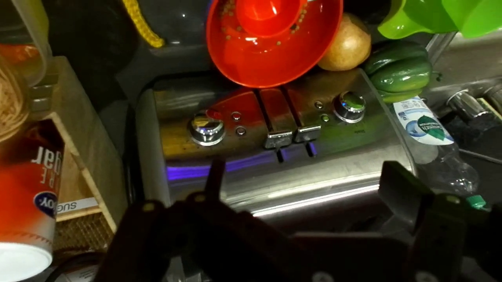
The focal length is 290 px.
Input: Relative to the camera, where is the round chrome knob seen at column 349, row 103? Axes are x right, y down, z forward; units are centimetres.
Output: (10.8, -4.2, 31.8)
